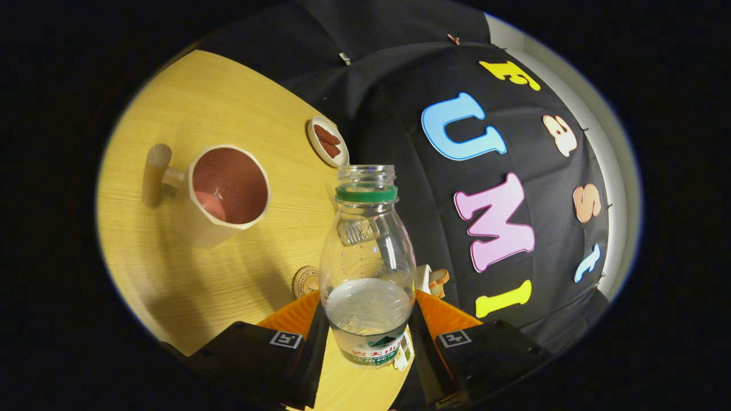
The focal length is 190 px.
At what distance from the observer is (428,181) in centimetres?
63.8

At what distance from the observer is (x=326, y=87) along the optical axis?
0.728 m

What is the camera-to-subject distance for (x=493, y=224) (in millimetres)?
578

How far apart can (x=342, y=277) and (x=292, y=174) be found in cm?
38.6

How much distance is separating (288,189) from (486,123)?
75.4 cm

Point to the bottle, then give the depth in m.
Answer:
(367,251), 0.088 m

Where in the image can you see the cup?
[225,194]

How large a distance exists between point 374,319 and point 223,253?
0.227 m

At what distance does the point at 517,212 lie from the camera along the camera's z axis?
548 mm

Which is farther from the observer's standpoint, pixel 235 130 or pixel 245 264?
pixel 235 130

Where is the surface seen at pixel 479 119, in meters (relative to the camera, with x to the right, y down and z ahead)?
(0.436, -0.428, 0.563)

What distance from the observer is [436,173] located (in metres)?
0.628

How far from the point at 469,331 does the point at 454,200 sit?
61.9 centimetres

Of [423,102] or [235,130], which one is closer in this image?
[235,130]

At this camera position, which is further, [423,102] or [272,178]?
[423,102]

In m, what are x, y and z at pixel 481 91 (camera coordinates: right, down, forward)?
(0.495, -0.624, 0.541)

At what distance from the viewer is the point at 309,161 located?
0.489 meters

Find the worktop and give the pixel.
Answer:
[188,103]

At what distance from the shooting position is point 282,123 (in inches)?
16.76

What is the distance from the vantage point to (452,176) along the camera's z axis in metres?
0.612
